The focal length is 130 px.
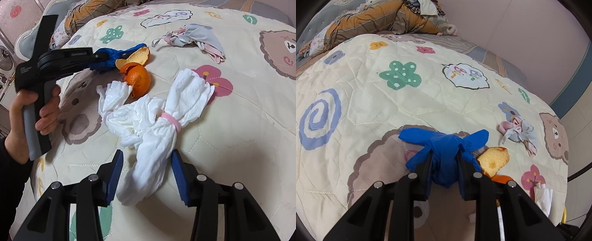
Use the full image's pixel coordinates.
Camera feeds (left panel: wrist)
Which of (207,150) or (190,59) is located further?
(190,59)

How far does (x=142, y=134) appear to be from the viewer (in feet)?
0.40

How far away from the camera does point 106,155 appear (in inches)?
5.87

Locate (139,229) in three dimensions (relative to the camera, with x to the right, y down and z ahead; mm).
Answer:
(-9, 109, 97)

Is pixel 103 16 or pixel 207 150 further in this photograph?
pixel 103 16

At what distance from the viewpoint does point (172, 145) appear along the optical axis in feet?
0.39

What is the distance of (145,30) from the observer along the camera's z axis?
30.7 cm

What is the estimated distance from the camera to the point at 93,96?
0.713 feet

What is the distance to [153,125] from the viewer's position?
12.3 cm

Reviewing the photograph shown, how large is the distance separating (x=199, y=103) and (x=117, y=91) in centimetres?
10.0

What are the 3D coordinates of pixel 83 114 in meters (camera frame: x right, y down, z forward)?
(-0.106, -0.011, 0.199)

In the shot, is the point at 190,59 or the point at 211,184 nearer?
the point at 211,184

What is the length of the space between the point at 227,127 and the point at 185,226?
0.11 meters

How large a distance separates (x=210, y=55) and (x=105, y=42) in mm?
328

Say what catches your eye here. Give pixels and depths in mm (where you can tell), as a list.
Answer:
- orange (139, 80): 181 mm
- pink band (170, 119)
- grey-pink cloth (196, 38): 181 mm

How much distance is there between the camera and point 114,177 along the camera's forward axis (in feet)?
0.28

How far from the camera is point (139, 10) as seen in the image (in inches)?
18.25

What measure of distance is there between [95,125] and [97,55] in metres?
0.13
